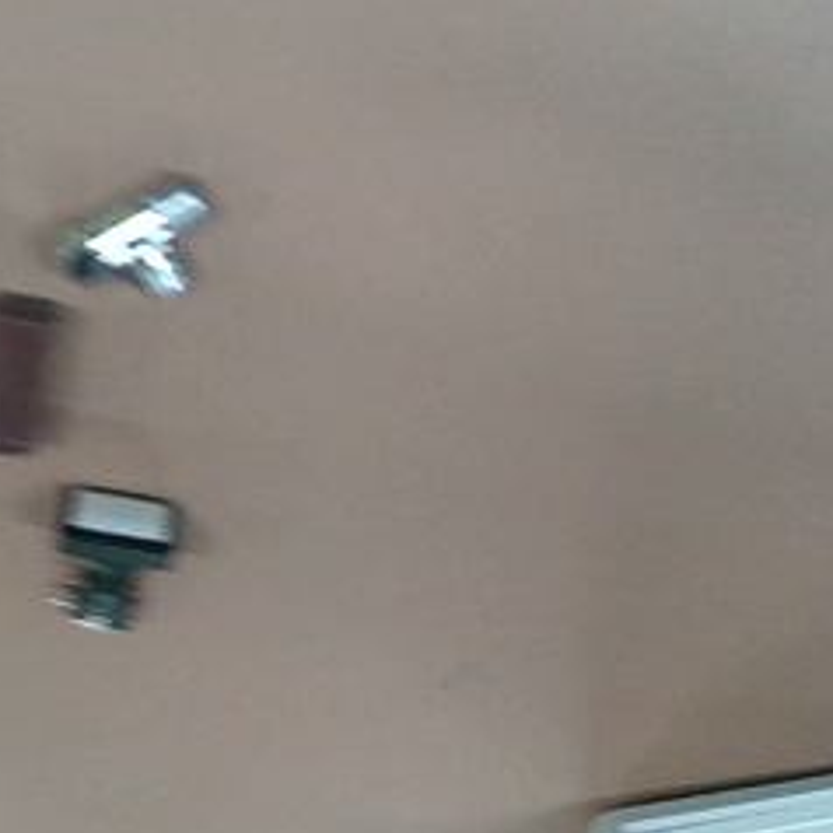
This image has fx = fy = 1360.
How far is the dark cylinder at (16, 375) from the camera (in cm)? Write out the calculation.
Actual size ≈ 6.6 cm
Opposite edges: (5, 454), (28, 294)
Size in pixels = √((28 − 5)² + (454 − 294)²) = 162 px
Distance = focal length × actual size / size in pixels = 1360 × 6.6 / 162 = 55.4 cm
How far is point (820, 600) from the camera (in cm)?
63.7
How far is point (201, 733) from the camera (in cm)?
64.7
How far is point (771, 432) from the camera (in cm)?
59.8
